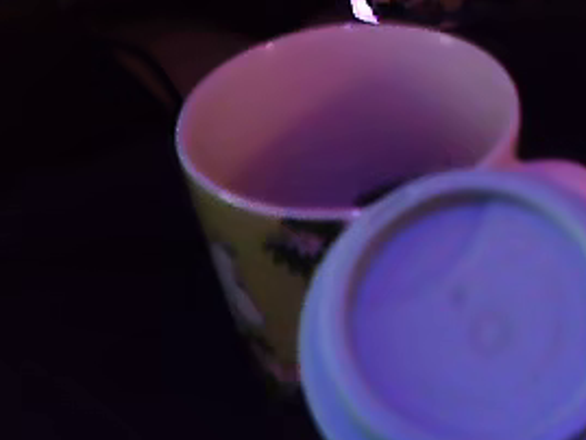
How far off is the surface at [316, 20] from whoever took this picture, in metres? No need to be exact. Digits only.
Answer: 0.45
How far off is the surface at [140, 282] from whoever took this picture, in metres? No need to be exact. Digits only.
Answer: 0.30
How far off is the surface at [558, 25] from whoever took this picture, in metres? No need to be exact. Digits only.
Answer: 0.37
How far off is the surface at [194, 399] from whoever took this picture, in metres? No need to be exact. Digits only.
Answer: 0.27
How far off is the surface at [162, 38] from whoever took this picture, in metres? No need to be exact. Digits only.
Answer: 0.45
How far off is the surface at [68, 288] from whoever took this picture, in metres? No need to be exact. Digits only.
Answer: 0.30
